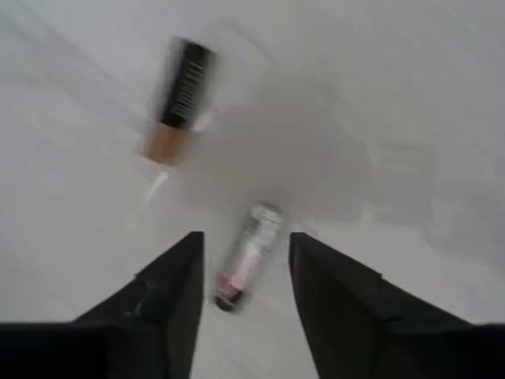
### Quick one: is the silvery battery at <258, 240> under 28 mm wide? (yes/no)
yes

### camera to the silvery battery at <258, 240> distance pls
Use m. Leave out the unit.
0.155

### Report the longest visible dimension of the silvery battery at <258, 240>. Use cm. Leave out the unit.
5.2

